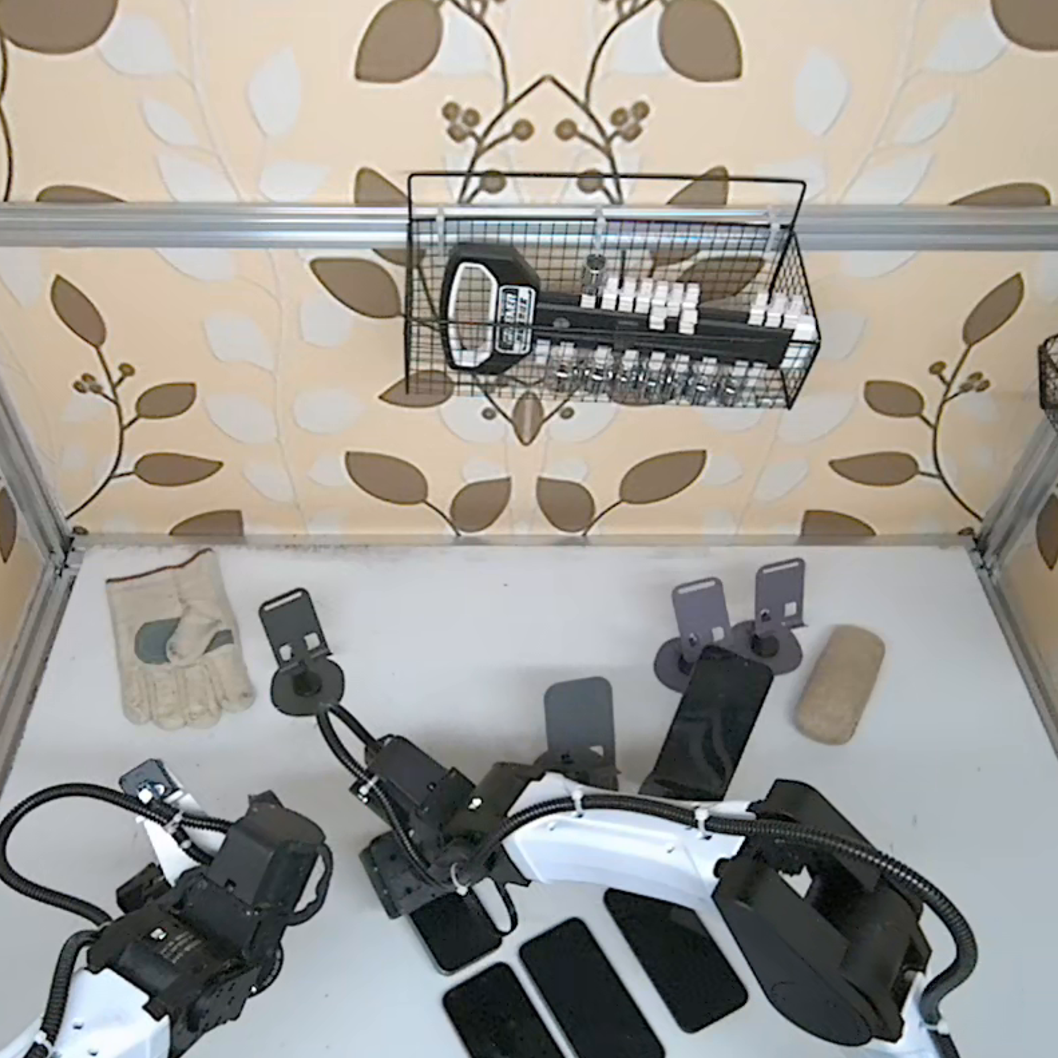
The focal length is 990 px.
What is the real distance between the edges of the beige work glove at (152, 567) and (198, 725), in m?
0.240
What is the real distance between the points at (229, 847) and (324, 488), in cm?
65.9
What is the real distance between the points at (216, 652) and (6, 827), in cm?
42.4
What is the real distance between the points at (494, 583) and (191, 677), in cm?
37.4
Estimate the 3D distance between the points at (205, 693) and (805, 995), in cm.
72.3
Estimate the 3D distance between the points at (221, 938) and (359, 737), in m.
0.245
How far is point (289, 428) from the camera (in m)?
1.130
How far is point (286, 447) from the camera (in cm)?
115.8
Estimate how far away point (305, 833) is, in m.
0.652
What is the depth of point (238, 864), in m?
0.630
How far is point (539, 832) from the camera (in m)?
0.653
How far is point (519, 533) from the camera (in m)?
1.257
